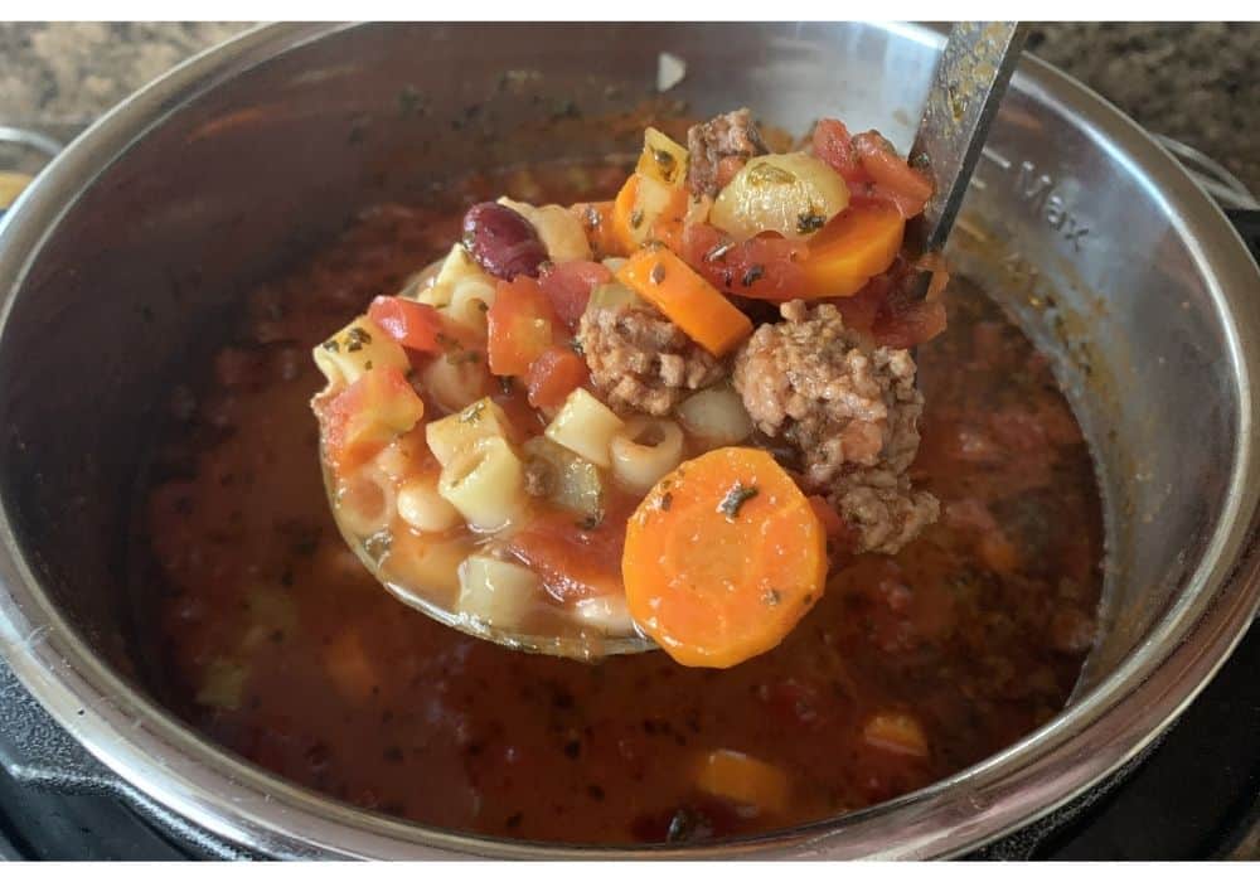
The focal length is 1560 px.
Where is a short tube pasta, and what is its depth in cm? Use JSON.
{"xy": [485, 484], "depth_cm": 24.0}
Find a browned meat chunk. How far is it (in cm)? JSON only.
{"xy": [842, 417], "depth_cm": 23.3}
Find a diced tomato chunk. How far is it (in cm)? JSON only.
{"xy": [575, 552], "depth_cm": 24.4}
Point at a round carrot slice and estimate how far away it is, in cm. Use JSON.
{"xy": [722, 558], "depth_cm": 23.3}
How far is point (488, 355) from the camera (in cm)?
25.4
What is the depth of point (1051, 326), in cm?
31.9
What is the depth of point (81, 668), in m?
0.209
